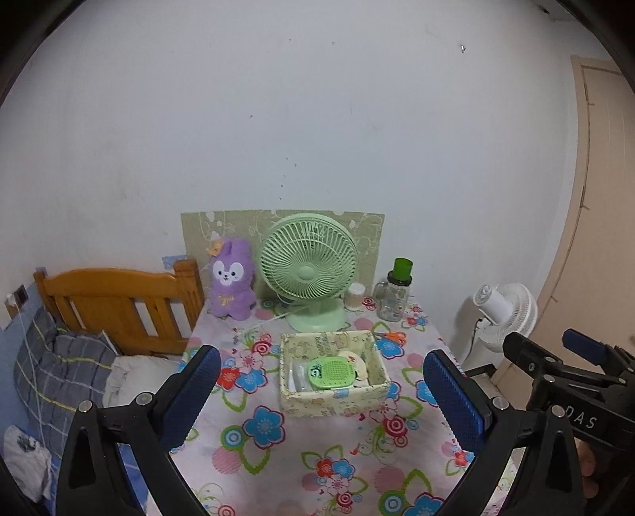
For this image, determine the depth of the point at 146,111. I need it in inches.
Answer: 16.7 in
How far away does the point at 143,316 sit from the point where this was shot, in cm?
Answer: 73.4 cm
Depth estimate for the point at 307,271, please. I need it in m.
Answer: 0.495 m
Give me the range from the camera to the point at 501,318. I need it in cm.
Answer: 72.1 cm
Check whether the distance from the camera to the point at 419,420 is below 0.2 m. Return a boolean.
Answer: False
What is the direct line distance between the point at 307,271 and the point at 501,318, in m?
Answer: 0.759 m
